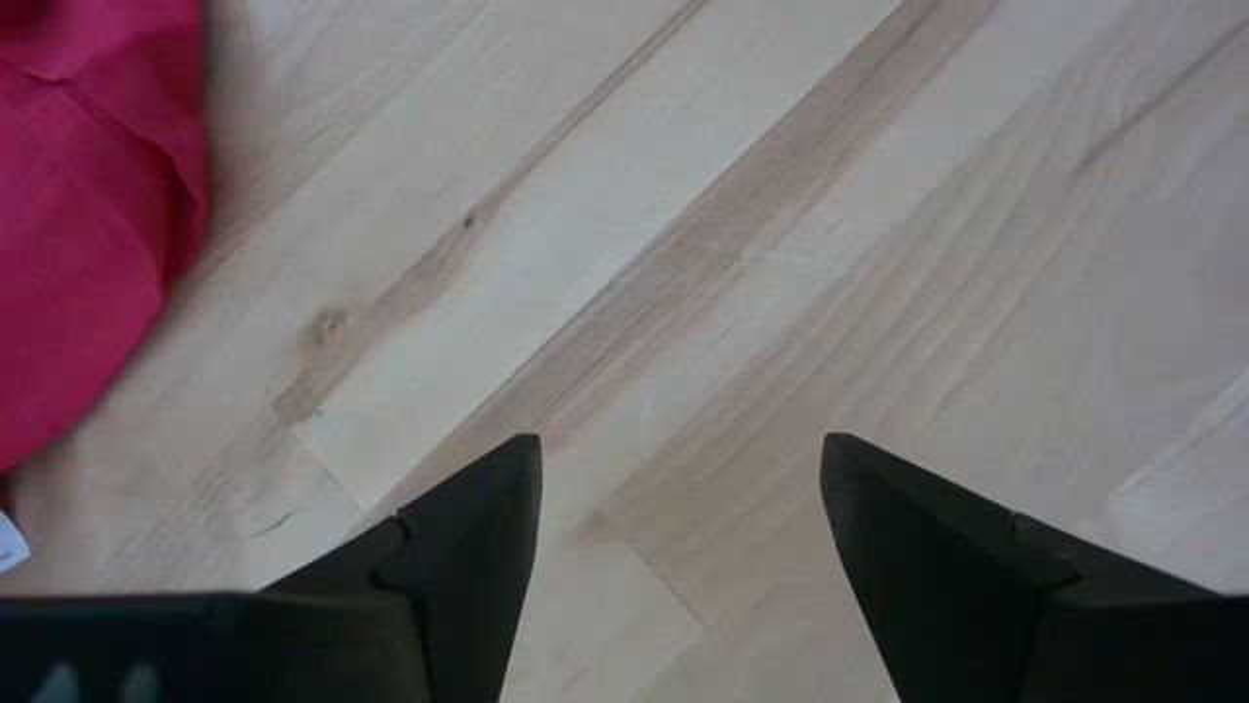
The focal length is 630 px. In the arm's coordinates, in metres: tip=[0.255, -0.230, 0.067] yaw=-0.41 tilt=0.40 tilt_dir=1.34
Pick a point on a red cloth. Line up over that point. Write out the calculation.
Red cloth: at (102, 57)
Where the gripper would land: (685, 433)
Offset right in the image ≈ -0.166 m
Offset up in the image ≈ 0.108 m
Image right, in the arm's axes = (cos(yaw), sin(yaw)) = (cos(-0.41), sin(-0.41)) = (0.917, -0.399)
Image up, in the arm's axes = (-sin(yaw), cos(yaw)) = (0.399, 0.917)
Move = offset right × image right + offset up × image up = -0.166 × (0.917, -0.399) + 0.108 × (0.399, 0.917) = (-0.109, 0.165) m
Target = tip + move = (0.255, -0.230) + (-0.109, 0.165) = (0.146, -0.065) m
Length of the move = √((-0.109)² + 0.165²) = 0.198 m
Lined up already (within 0.02 m)? 0.198 ≥ 0.02, so no
